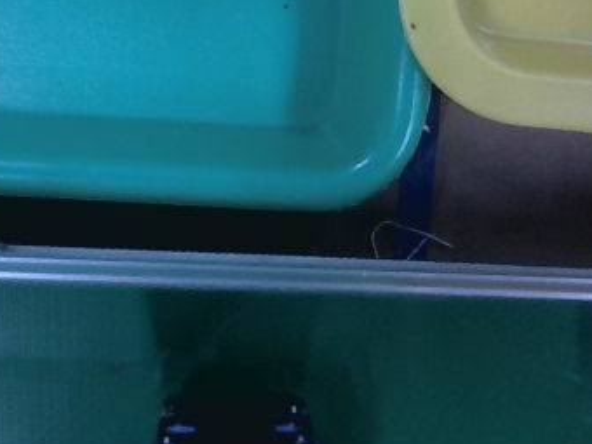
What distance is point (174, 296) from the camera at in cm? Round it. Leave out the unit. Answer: 17
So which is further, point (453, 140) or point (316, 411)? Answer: point (453, 140)
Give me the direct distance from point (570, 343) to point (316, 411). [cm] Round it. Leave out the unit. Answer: 6
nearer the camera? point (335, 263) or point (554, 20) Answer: point (335, 263)
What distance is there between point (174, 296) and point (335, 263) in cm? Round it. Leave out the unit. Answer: 4
